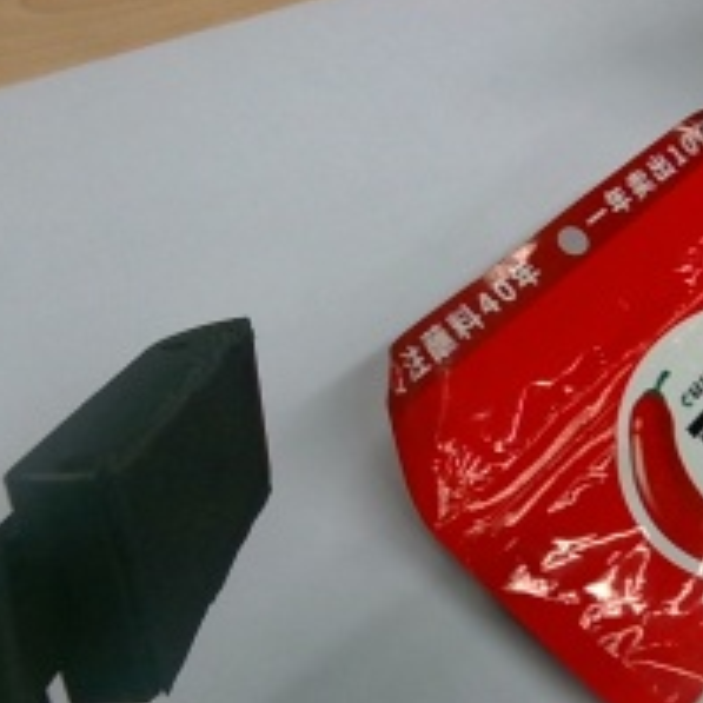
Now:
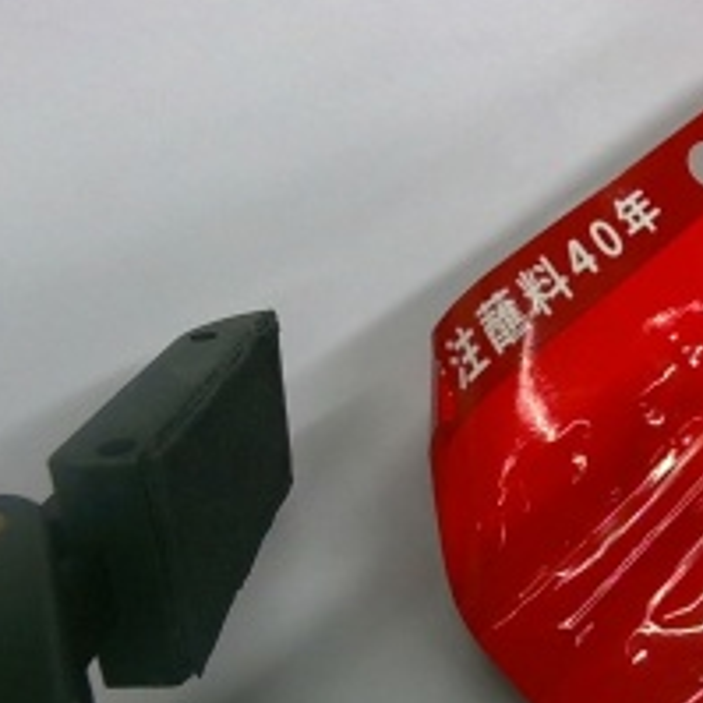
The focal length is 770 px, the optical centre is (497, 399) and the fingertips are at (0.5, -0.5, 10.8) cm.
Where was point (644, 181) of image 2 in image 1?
[528, 255]
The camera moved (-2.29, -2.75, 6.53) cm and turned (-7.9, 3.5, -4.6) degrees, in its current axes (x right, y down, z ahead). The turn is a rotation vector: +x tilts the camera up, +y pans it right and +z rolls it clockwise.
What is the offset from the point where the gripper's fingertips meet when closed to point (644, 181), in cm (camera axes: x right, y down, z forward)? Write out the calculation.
In image 1: (528, 255)
Lens distortion: small
Without the rotation = (528, 255) rotated by (7.9, -3.5, 4.6) degrees = (497, 143)
Shift in x = 497 - 644 = -147 px
Pixels from centre = 497 - 497 = 0 px
Depth = (focal length * move right - pixels from centre * move ahead) / shift = (770 * (-2.29) - 0 * 6.53) / (-147) = (-1763.3 - 0) / (-147) = -1763.3 / (-147) = 12.0 cm
Right of the camera = (x - centre x) * depth / focal length = (644 - 497) * 12.0 / 770 = 2.3 cm
Down from the camera = (y - centre y) * depth / focal length = (181 - 399) * 12.0 / 770 = -3.4 cm
Offset = (right, down, depth) - fingertips = (2.3, -3.4, 12.0) - (0.5, -0.5, 10.8) = (1.8, -2.9, 1.2) cm
If I closed now, would that point be between the fingertips? no
